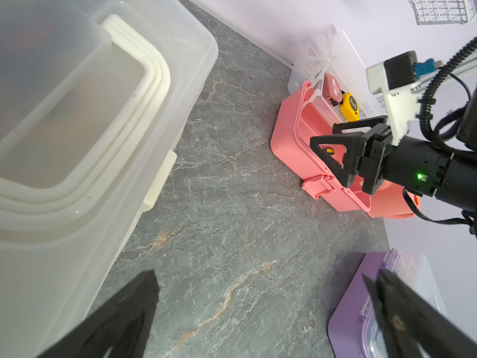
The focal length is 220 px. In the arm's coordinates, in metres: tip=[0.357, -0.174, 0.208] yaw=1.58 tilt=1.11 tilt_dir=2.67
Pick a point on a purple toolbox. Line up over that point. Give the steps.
Purple toolbox: pixel (354, 334)
Where the gripper would land: (128, 278)
Offset right in the image ≈ 0.331 m
Offset up in the image ≈ -0.078 m
Image right, in the arm's axes = (cos(yaw), sin(yaw)) = (cos(1.58), sin(1.58)) = (-0.009, 1.000)
Image up, in the arm's axes = (-sin(yaw), cos(yaw)) = (-1.000, -0.009)
Move = offset right * image right + offset up * image up = 0.331 * (-0.009, 1.000) + (-0.078) * (-1.000, -0.009) = (0.075, 0.332) m
New position = tip + move = (0.357, -0.174) + (0.075, 0.332) = (0.432, 0.158) m
Distance to move = sqrt(0.075^2 + 0.332^2) = 0.340 m
Lined up already (within 0.02 m)? 0.340 >= 0.02, so no
